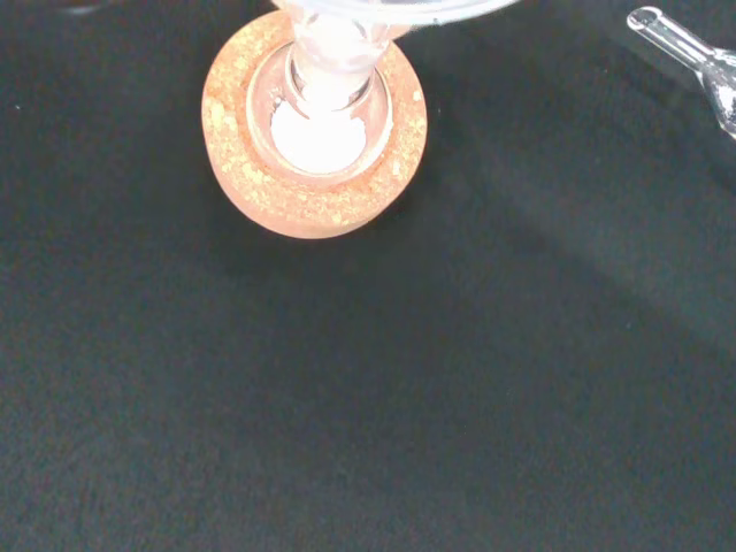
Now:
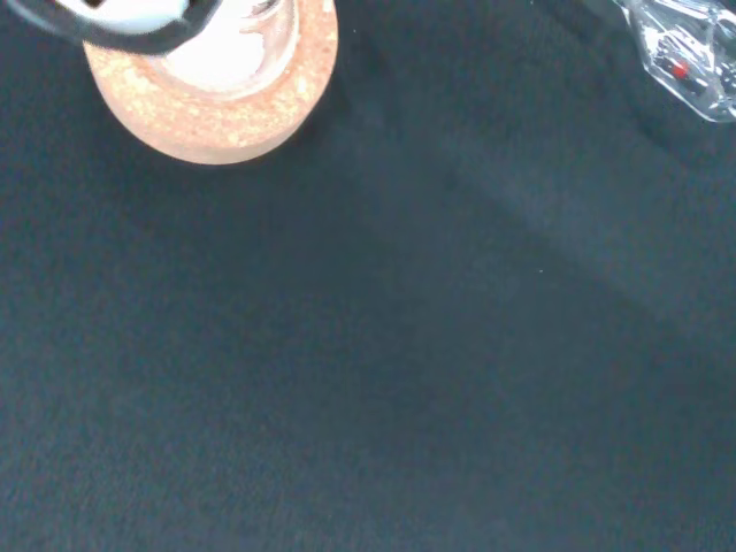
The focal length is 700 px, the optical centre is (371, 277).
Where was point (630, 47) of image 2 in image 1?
[705, 107]
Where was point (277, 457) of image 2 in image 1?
[381, 509]
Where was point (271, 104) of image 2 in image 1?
[370, 186]
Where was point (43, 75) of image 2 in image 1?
[169, 169]
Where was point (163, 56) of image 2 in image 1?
[277, 151]
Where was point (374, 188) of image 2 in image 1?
[462, 253]
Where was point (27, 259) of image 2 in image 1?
[158, 332]
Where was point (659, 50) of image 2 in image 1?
[734, 107]
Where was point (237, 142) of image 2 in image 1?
[340, 221]
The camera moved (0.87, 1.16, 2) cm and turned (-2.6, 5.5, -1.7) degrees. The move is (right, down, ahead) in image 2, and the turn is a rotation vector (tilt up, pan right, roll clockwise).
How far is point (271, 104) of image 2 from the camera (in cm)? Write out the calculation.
In image 1: (370, 186)
Lens distortion: small
With the camera's turn undone = (370, 186) rotated by (2.6, -5.5, 1.7) degrees = (306, 152)
Disparity in y = 152 − 104 = 48 px
Pixels from centre = 152 − 277 = -125 px
Depth = (focal length × move down − pixels from centre × move ahead) ÷ disparity = (700 × 1.16 − (-125) × 2) ÷ 48 = (812 − (-250)) ÷ 48 = 1062 ÷ 48 = 22.1 cm
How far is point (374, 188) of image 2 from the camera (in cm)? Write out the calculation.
In image 1: (462, 253)
Lens distortion: small
With the camera's turn undone = (462, 253) rotated by (2.6, -5.5, 1.7) degrees = (396, 223)
Disparity in y = 223 − 188 = 35 px
Pixels from centre = 223 − 277 = -54 px
Depth = (focal length × move down − pixels from centre × move ahead) ÷ disparity = (700 × 1.16 − (-54) × 2) ÷ 35 = (812 − (-108)) ÷ 35 = 920 ÷ 35 = 26.3 cm
